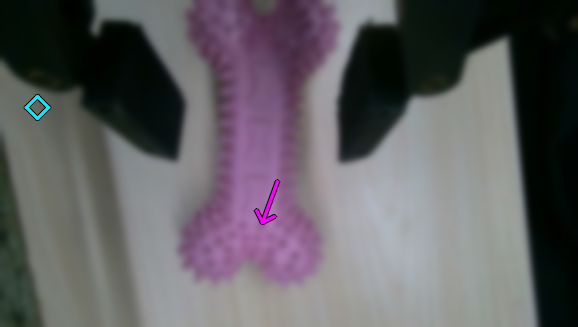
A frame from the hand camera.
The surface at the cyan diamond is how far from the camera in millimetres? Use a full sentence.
Relative to the camera, the surface at the cyan diamond sits at a depth of 131 mm.

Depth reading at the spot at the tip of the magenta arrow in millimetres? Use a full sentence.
The distance between the lens and the spot at the tip of the magenta arrow is 116 mm.

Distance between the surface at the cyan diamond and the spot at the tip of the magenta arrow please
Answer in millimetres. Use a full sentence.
The distance separating the surface at the cyan diamond and the spot at the tip of the magenta arrow is roughly 114 mm.

